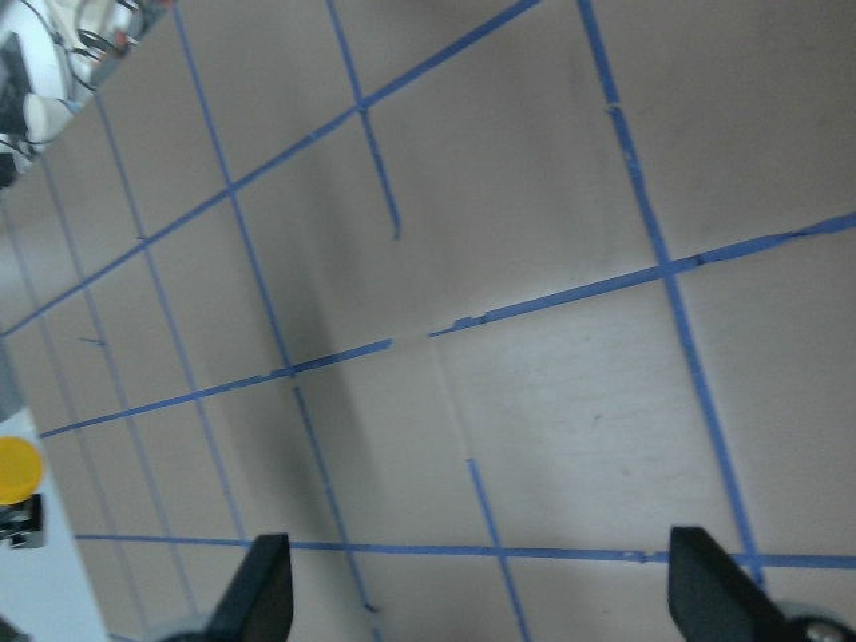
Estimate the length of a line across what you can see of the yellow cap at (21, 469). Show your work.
Actual size: about 3.9 cm
Endpoints: (21, 439), (21, 500)
Size in pixels = 500 - 439 = 61 px
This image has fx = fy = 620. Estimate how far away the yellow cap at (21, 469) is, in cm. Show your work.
Depth = focal length * actual size / size in pixels = 620 * 3.9 / 61 = 39.6 cm
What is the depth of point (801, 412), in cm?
44.7
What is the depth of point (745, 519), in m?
0.49
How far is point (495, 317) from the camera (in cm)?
58.9
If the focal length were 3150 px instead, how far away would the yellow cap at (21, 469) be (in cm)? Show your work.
Depth = focal length * actual size / size in pixels = 3150 * 3.9 / 61 = 201.4 cm
